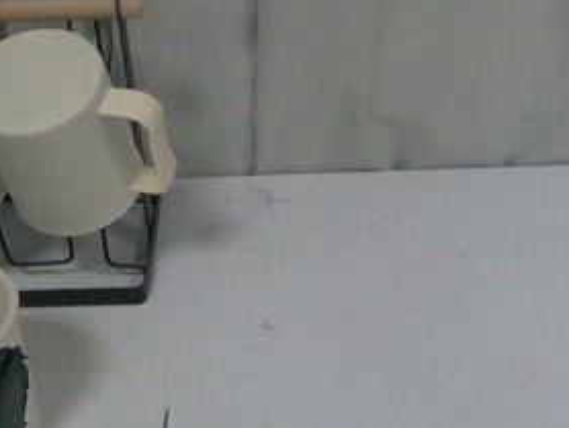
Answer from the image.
Input: Can you tell how far the spot at pixel column 494, row 93 is from the camera, in cm?
Output: 59.3 centimeters.
Input: At what distance from the camera does the spot at pixel column 211, row 203 appear, in cm?
Output: 60.8 centimeters.
Input: how far away is the spot at pixel column 68, row 60 from the camera in this shot
In cm, please.
Output: 42.0 centimeters.
Input: What is the distance between the camera and the spot at pixel column 54, row 326, in cm?
Output: 49.6 centimeters.
